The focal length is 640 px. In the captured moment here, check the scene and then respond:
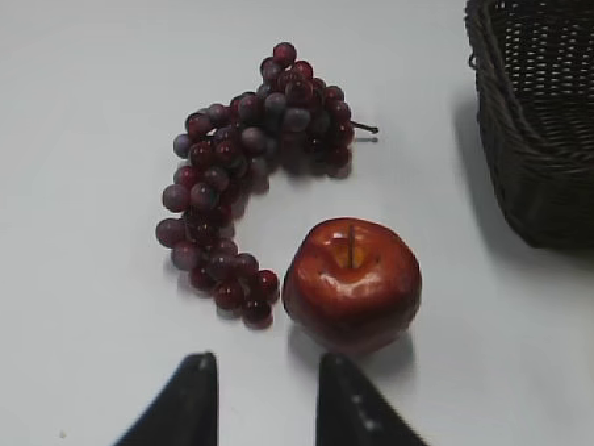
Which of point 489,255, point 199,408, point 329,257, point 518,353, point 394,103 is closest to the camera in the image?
point 199,408

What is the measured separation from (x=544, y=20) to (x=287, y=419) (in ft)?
1.15

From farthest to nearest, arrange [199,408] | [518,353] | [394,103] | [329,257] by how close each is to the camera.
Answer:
1. [394,103]
2. [518,353]
3. [329,257]
4. [199,408]

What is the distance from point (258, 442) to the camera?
342 millimetres

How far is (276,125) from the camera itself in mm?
454

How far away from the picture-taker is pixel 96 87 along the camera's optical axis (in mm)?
542

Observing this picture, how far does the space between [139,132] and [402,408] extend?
0.954 feet

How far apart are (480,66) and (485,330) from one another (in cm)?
17.0

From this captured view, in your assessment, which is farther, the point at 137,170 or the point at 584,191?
the point at 137,170

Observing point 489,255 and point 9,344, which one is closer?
point 9,344

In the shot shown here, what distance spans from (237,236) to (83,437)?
16.1cm

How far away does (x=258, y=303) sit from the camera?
0.39 m

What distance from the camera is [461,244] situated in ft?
1.44

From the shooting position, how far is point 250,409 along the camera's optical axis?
354 millimetres

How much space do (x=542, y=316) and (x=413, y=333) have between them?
80 millimetres

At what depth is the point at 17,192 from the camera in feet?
1.50

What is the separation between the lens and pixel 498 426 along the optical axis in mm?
355

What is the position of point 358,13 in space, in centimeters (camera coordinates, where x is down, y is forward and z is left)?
(-20.1, 62.9, -5.8)

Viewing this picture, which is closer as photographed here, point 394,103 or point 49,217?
point 49,217

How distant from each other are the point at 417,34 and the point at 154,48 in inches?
9.51

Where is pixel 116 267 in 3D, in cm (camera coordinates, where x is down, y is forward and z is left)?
(2.9, 41.5, 11.8)

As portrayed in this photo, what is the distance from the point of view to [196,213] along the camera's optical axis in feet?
1.33

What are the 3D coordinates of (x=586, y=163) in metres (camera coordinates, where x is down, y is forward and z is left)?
(-0.031, 0.359, -0.154)
